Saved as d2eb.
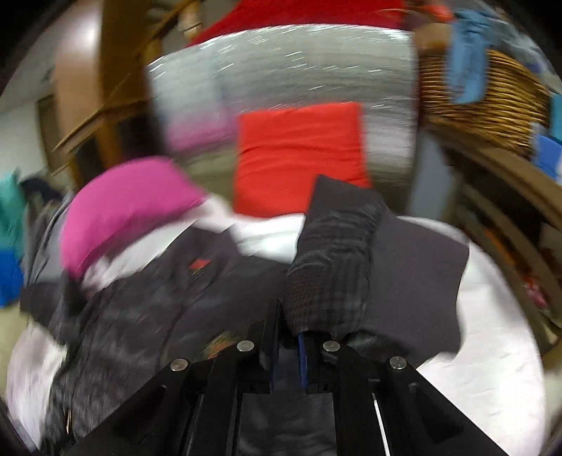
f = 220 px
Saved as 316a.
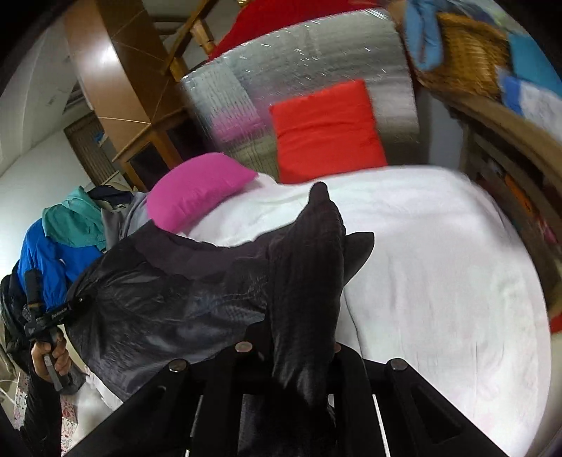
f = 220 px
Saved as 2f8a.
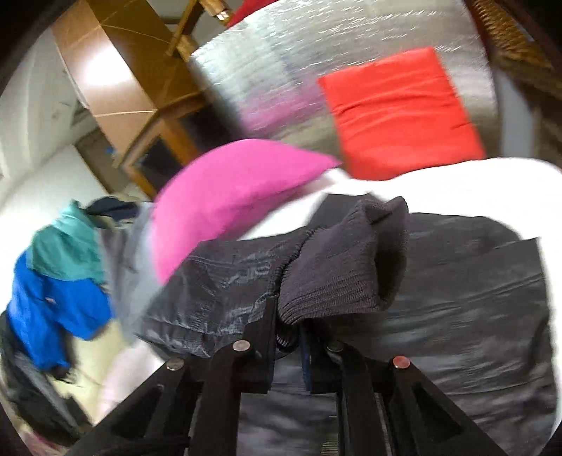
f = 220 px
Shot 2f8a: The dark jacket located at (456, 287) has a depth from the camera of 18.5 cm.
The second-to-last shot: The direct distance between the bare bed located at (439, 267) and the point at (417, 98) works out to 66.5 cm.
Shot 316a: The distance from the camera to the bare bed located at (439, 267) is 31.3 cm.
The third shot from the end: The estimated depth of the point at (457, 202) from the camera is 66.3 cm.
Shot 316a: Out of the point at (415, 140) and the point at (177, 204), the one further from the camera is the point at (415, 140).
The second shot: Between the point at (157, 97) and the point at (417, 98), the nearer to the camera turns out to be the point at (417, 98).
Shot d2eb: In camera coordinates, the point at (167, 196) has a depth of 37.8 cm.
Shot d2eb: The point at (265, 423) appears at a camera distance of 17.0 cm.
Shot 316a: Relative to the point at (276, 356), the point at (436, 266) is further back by 24.3 cm.
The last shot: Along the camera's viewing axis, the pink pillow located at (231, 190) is 33.5 cm out.
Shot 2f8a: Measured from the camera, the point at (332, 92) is 50.8 cm away.
